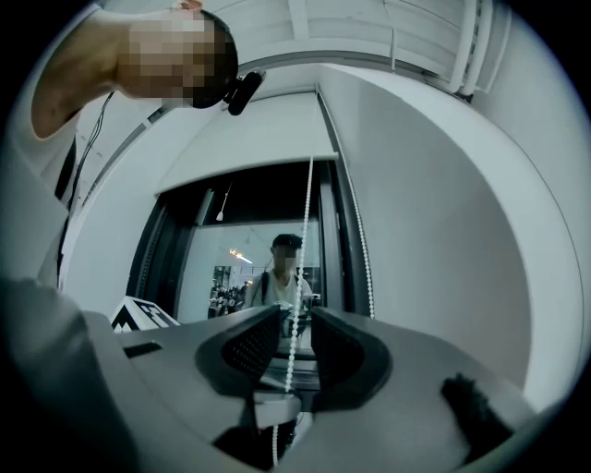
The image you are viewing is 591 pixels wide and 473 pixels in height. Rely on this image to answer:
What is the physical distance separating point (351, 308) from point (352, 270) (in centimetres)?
7.3

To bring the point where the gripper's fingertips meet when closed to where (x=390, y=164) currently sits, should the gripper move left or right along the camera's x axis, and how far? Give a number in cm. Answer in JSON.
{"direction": "right", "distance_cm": 13.1}

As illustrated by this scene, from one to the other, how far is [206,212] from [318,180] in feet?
2.08

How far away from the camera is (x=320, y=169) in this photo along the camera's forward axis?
417 millimetres

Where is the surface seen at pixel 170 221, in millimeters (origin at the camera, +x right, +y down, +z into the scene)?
(-561, -64, 494)

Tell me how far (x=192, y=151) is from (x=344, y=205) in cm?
75.1

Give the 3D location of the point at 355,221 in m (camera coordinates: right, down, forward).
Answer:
(0.126, -0.031, 0.287)

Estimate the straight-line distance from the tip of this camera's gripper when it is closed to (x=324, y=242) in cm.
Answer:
22.9

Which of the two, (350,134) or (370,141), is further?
(350,134)

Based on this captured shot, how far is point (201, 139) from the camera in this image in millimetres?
582

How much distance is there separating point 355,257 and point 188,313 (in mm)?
769

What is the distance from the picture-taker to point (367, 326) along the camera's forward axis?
0.06 metres

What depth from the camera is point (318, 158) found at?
37.4 centimetres

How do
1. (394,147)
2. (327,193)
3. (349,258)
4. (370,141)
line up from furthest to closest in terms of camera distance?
(327,193), (349,258), (370,141), (394,147)

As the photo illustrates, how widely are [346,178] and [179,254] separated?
742mm

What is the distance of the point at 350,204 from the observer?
30.7 cm

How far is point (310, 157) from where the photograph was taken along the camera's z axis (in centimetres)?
36.9

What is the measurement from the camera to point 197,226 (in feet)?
2.13

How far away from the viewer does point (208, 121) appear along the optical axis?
0.71m

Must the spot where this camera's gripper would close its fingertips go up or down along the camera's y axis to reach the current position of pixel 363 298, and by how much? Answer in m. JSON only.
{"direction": "down", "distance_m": 0.059}

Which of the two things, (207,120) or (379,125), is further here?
(207,120)

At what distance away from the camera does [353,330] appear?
6.0 cm

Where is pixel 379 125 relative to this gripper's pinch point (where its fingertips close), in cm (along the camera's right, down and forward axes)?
(12.9, -21.6, 4.9)

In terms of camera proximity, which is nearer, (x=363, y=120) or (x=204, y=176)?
(x=363, y=120)

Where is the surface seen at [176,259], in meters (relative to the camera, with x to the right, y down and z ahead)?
(-0.545, 0.107, 0.516)

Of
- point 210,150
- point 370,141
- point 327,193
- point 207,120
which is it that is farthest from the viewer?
point 207,120

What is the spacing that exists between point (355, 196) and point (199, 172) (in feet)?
1.73
